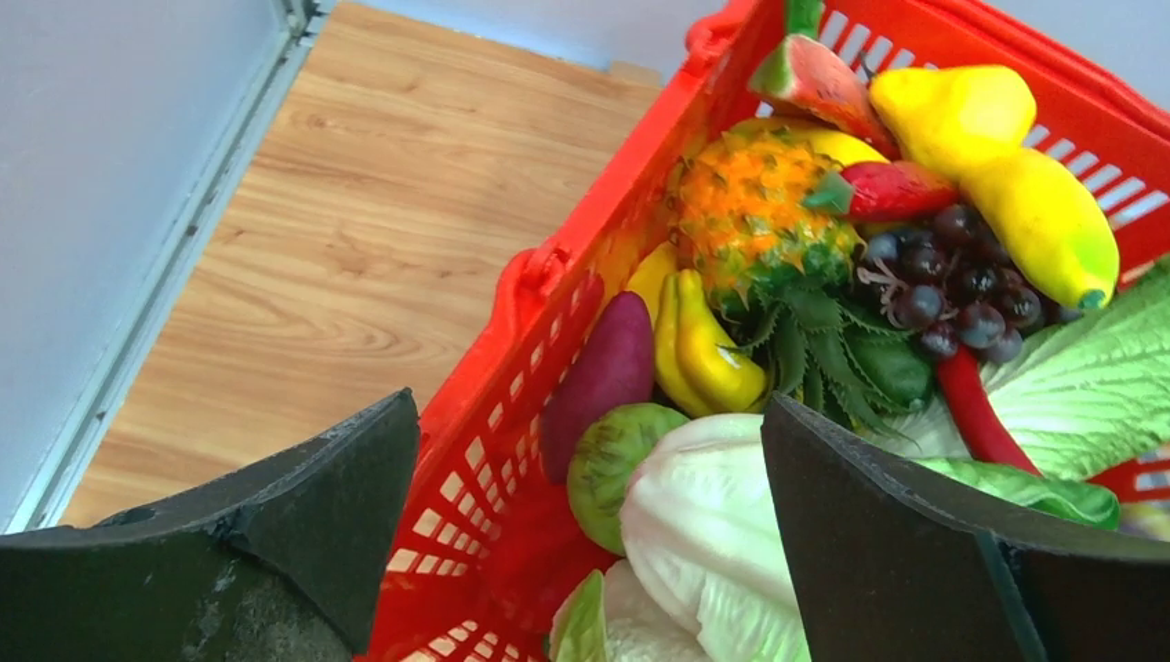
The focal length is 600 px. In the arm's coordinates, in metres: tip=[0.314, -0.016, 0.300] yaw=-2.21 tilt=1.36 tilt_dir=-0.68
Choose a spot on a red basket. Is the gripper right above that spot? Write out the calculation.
Red basket: pixel (552, 304)
Spot straight below the gripper: (529, 525)
Gap right in the image ≈ -0.006 m (as if seen from straight overhead; perspective puts the point's pixel right of the landing spot)
Gap up in the image ≈ 0.058 m
Image right, in the arm's axes = (cos(yaw), sin(yaw)) = (cos(-2.21), sin(-2.21)) = (-0.597, -0.803)
Image up, in the arm's axes = (-sin(yaw), cos(yaw)) = (0.803, -0.597)
Move = gap right × image right + gap up × image up = -0.006 × (-0.597, -0.803) + 0.058 × (0.803, -0.597) = (0.050, -0.030) m
Target = tip + move = (0.314, -0.016) + (0.050, -0.030) = (0.364, -0.046) m
Length of the move = √(0.050² + (-0.030)²) = 0.058 m
Lined up (within 0.02 m)? 0.058 ≥ 0.02, so no
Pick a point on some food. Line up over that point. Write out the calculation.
Food: pixel (773, 221)
Spot straight below the gripper: (529, 525)
Gap right in the image ≈ 0.105 m
Gap up in the image ≈ 0.133 m
Image right, in the arm's axes = (cos(yaw), sin(yaw)) = (cos(-2.21), sin(-2.21)) = (-0.597, -0.803)
Image up, in the arm's axes = (-sin(yaw), cos(yaw)) = (0.803, -0.597)
Move = gap right × image right + gap up × image up = 0.105 × (-0.597, -0.803) + 0.133 × (0.803, -0.597) = (0.044, -0.164) m
Target = tip + move = (0.314, -0.016) + (0.044, -0.164) = (0.358, -0.180) m
Length of the move = √(0.044² + (-0.164)²) = 0.170 m
Already lined up (within 0.02 m)? 0.170 ≥ 0.02, so no
